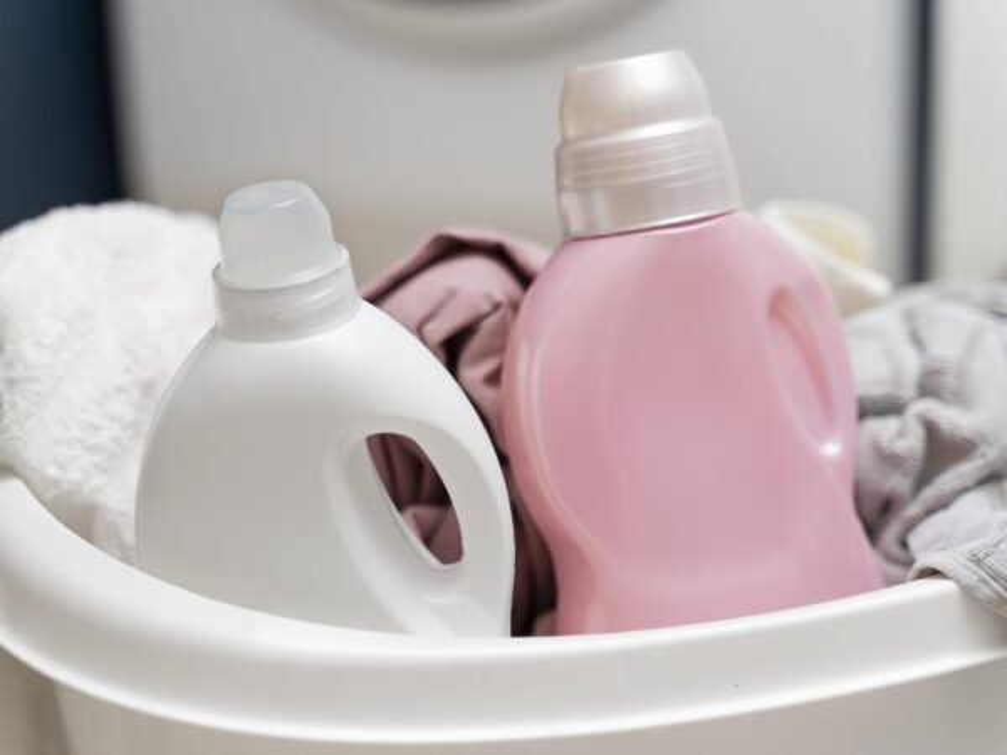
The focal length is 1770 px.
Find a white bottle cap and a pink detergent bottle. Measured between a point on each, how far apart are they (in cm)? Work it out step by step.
White bottle cap: at (640, 148), depth ≈ 78.4 cm
Pink detergent bottle: at (675, 380), depth ≈ 79.3 cm
Offset across the image ≈ 10.4 cm
Depth offset = 79.3 − 78.4 = 0.9 cm
Straight-line distance = √(offset across the image² + depth offset²) = √(10.4² + 0.9²) = 10.4 cm
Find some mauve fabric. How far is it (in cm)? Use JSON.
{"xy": [472, 349], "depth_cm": 85.1}
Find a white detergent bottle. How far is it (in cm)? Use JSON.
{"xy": [306, 447], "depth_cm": 72.2}
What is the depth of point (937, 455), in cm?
88.7
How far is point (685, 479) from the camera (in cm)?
78.9
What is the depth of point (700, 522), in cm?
79.0
